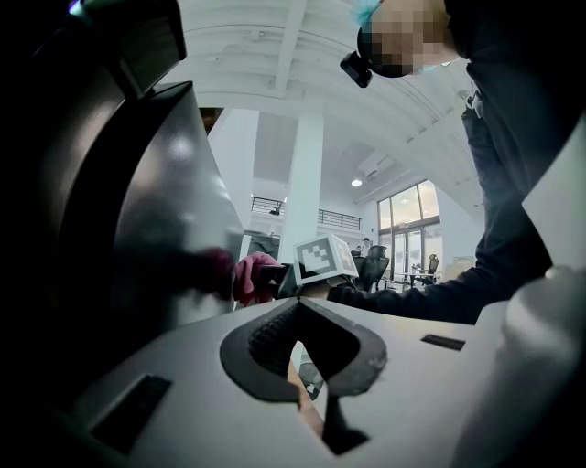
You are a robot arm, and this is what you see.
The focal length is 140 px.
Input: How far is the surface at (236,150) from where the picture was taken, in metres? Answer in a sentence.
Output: I'd estimate 1.80 m.
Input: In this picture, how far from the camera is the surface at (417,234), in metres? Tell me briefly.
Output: Maybe 4.42 m.
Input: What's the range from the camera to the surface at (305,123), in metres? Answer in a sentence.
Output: That's 1.06 m.
